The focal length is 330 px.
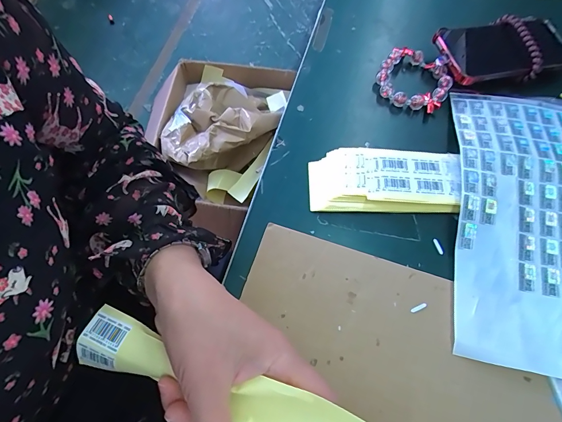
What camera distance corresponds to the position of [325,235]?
0.32 meters

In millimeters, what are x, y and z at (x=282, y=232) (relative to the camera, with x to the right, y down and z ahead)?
(1, 20, 312)

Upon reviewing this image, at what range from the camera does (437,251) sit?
0.31m

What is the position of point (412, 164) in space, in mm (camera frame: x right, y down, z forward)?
(133, -47, 337)

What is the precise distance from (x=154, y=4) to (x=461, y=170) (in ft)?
5.55

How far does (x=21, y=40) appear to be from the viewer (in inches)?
7.75

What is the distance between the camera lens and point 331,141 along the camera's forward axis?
353mm

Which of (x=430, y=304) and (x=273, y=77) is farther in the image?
(x=273, y=77)

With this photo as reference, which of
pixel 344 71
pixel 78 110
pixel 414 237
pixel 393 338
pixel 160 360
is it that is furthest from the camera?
pixel 344 71

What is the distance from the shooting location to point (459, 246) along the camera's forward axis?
304 mm

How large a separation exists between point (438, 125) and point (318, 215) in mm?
180

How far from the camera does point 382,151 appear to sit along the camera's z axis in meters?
0.34

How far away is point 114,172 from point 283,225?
6.12 inches

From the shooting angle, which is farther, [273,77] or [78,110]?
[273,77]

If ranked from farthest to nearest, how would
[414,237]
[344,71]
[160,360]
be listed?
1. [344,71]
2. [414,237]
3. [160,360]

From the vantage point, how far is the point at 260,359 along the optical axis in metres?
0.21

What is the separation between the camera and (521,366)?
26.6cm

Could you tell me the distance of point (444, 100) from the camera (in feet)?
1.25

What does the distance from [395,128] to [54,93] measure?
1.016ft

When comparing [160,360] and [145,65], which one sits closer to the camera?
[160,360]

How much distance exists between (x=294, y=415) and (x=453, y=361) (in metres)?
0.15

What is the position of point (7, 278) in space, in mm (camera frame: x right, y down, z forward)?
(-134, 33, 163)

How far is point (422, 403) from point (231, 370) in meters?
0.16
